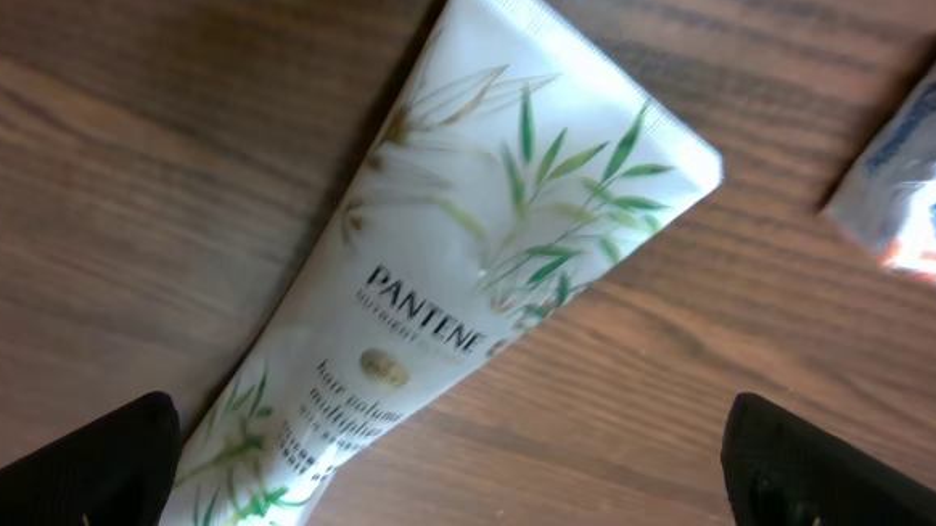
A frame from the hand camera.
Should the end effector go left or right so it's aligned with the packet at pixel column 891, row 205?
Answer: right
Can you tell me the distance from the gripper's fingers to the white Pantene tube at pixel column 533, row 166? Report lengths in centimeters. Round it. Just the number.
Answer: 6
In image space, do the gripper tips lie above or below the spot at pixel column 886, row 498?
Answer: above
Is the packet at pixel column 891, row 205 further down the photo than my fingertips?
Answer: no
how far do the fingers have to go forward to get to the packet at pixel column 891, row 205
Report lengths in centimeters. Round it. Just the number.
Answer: 4
